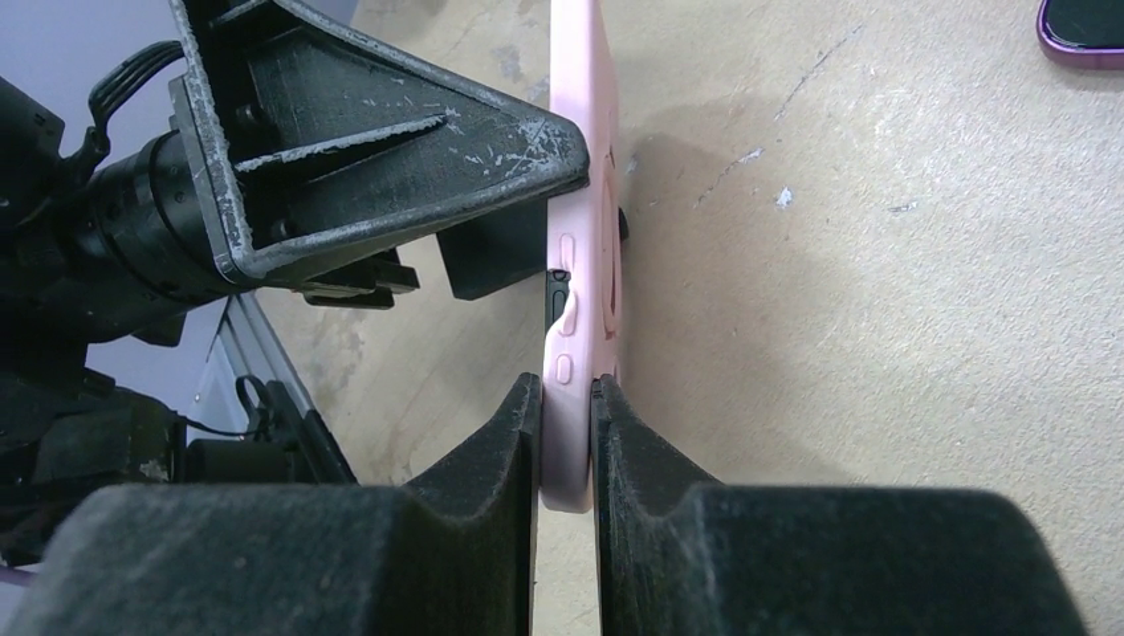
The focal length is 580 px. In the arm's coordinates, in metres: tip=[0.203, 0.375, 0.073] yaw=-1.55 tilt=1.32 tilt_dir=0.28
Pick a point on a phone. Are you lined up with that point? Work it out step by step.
Phone: at (1087, 49)
Where the gripper would land if lowered straight down: (701, 414)
Gap right in the picture ≈ 0.114 m
Gap up in the picture ≈ 0.069 m
Picture right, in the arm's axes = (cos(yaw), sin(yaw)) = (cos(-1.55), sin(-1.55)) = (0.021, -1.000)
Picture up, in the arm's axes = (-sin(yaw), cos(yaw)) = (1.000, 0.021)
Move = gap right · picture right + gap up · picture up = 0.114 · (0.021, -1.000) + 0.069 · (1.000, 0.021) = (0.071, -0.113) m
Goal = tip + move = (0.203, 0.375) + (0.071, -0.113) = (0.274, 0.262) m
Length of the move = √(0.071² + (-0.113)²) = 0.133 m
Lined up (within 0.02 m)? 0.133 ≥ 0.02, so no
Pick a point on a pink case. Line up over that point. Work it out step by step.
Pink case: at (583, 231)
Where the gripper would land if lowered straight down: (701, 414)
Gap right in the picture ≈ 0.019 m, ignoring height (the point only appears left of the landing spot because of the viewpoint)
Gap up in the picture ≈ 0.034 m
Picture right, in the arm's axes = (cos(yaw), sin(yaw)) = (cos(-1.55), sin(-1.55)) = (0.021, -1.000)
Picture up, in the arm's axes = (-sin(yaw), cos(yaw)) = (1.000, 0.021)
Move = gap right · picture right + gap up · picture up = 0.019 · (0.021, -1.000) + 0.034 · (1.000, 0.021) = (0.034, -0.018) m
Goal = tip + move = (0.203, 0.375) + (0.034, -0.018) = (0.237, 0.357) m
Length of the move = √(0.034² + (-0.018)²) = 0.038 m
Already lined up (within 0.02 m)? 0.038 ≥ 0.02, so no
